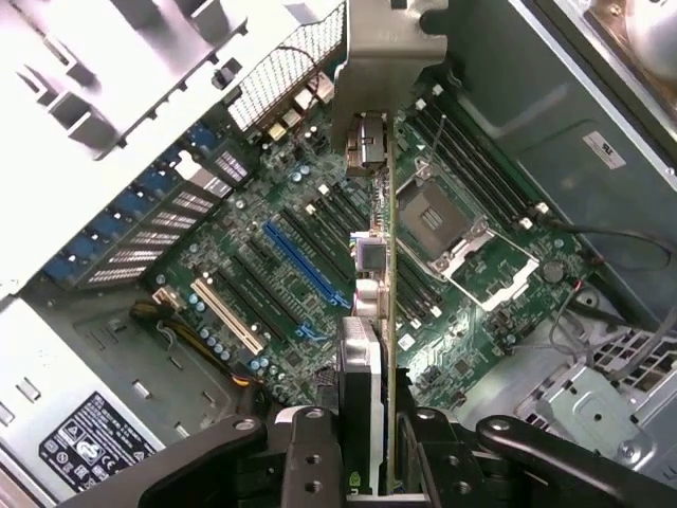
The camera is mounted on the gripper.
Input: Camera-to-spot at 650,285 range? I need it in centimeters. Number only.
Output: 35.5
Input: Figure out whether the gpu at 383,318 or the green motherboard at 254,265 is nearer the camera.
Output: gpu
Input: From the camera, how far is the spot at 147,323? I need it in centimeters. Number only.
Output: 34.0
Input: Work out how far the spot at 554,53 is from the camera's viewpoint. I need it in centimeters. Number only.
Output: 24.1
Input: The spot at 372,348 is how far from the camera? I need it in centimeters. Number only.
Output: 12.8
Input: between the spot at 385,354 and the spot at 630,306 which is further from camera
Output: spot at 630,306
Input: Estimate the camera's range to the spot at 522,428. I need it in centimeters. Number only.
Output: 10.1
